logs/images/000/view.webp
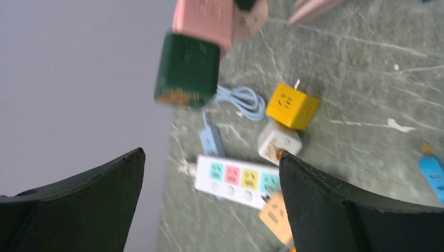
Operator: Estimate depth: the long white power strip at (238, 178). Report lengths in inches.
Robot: approximately 17.6 in
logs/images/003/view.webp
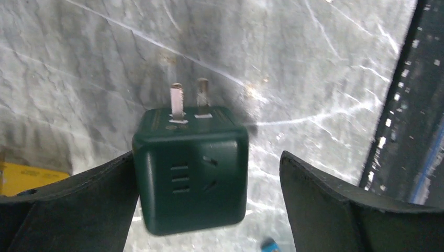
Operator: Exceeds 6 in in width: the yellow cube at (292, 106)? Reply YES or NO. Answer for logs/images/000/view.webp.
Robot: NO
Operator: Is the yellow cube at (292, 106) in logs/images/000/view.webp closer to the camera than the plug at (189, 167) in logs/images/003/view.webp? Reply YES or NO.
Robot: NO
